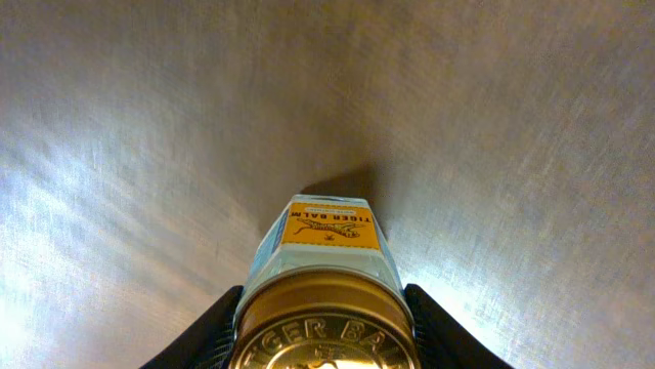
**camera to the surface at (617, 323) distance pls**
The camera depth at the surface at (617, 323) is 12.4 centimetres.

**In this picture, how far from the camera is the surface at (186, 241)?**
The distance from the camera to the surface at (186, 241) is 11.5 centimetres.

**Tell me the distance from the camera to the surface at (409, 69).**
The image puts the surface at (409, 69) at a depth of 9.3 centimetres.

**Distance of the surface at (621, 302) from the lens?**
The distance from the camera to the surface at (621, 302) comes out to 12.1 centimetres.

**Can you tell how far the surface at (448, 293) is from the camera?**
The camera is separated from the surface at (448, 293) by 12.1 centimetres.

